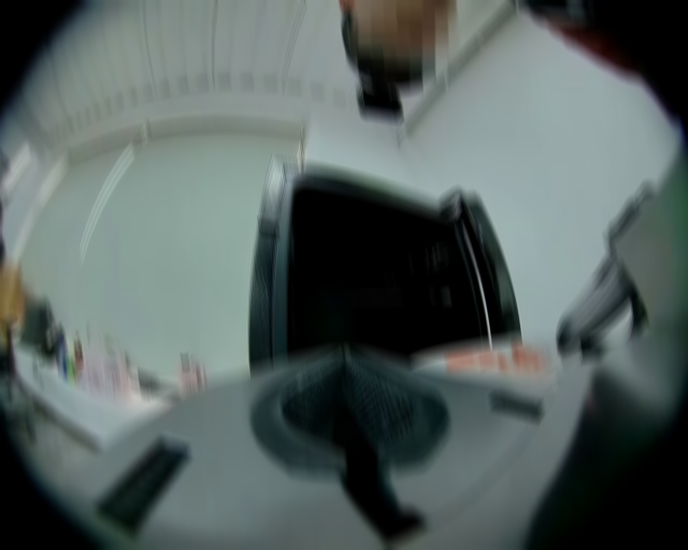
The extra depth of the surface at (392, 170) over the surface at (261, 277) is forty-two inches.
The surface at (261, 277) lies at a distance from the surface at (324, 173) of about seven inches.
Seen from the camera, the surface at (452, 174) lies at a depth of forty-five inches.
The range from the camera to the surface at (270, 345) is five inches.
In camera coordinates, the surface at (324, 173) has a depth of nine inches.
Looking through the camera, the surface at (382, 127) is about fifty-four inches away.
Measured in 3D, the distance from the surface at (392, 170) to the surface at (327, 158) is twenty-three inches.
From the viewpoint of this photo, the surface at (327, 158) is forty inches away.
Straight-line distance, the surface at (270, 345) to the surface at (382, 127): eighty-three inches.
